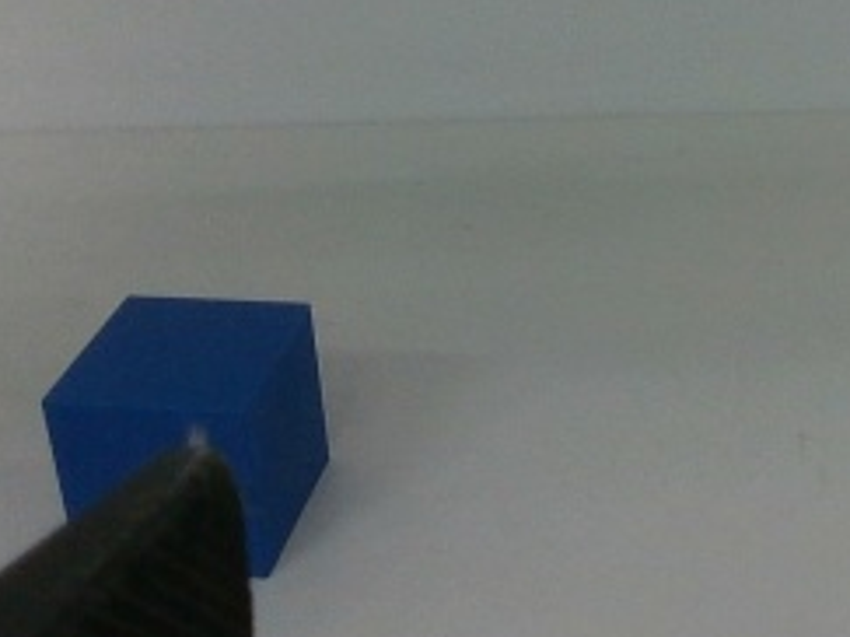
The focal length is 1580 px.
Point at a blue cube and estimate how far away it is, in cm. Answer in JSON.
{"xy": [194, 414], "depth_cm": 37.9}
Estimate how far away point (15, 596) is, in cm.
9.2
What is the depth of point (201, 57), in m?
0.653
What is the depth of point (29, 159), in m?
0.626
